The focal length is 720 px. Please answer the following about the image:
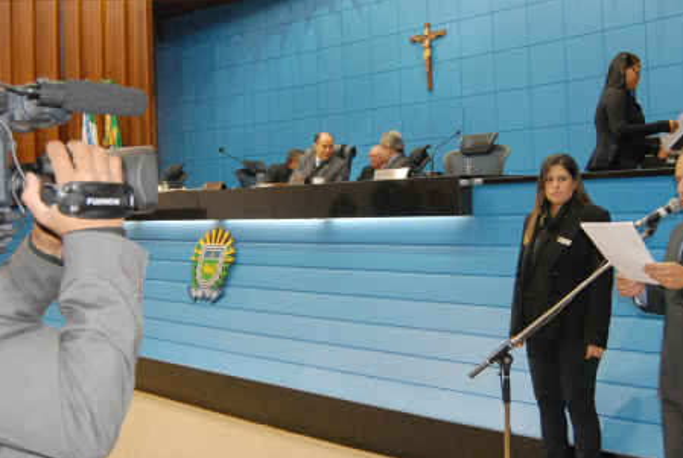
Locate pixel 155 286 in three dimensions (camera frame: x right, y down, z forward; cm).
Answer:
(-125, 39, 489)

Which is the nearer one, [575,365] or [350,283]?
[575,365]

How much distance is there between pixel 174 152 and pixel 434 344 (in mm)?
6481

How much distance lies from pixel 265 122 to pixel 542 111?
11.0 ft

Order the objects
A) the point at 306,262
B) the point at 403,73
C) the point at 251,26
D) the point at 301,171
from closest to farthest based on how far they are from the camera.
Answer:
the point at 306,262 → the point at 301,171 → the point at 403,73 → the point at 251,26

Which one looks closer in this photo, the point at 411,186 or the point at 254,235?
the point at 411,186

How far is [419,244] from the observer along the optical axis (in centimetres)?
339

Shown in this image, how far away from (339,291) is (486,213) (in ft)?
3.18

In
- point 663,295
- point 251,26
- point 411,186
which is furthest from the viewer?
point 251,26

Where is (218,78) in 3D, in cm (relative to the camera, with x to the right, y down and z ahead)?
(-148, -181, 862)

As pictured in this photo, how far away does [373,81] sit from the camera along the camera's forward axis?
7.25m

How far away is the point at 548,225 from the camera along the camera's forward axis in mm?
2646

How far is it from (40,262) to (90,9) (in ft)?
26.1

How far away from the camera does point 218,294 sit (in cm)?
440

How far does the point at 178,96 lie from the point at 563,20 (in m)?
4.99

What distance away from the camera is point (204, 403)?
14.4ft

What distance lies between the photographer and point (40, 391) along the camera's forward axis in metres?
0.69

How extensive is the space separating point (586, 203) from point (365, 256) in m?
1.29

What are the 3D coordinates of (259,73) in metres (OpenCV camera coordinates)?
(-0.94, -1.78, 8.22)

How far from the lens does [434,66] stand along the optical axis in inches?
266

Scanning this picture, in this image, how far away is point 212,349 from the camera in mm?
4414

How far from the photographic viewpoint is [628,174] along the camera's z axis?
2.73 meters

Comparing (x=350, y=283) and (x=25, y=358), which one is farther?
(x=350, y=283)
